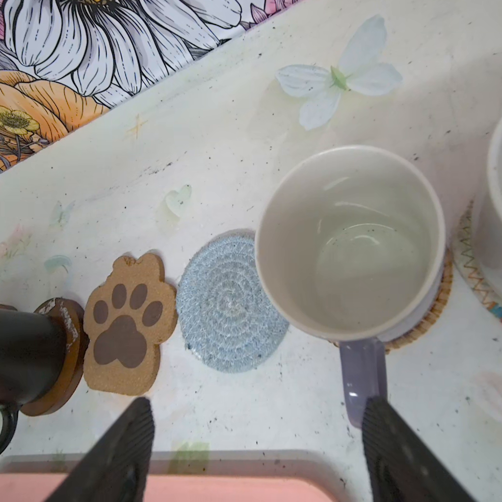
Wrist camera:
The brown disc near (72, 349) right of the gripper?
No
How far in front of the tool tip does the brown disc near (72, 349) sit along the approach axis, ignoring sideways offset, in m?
About 0.171 m
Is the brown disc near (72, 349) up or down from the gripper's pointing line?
Down
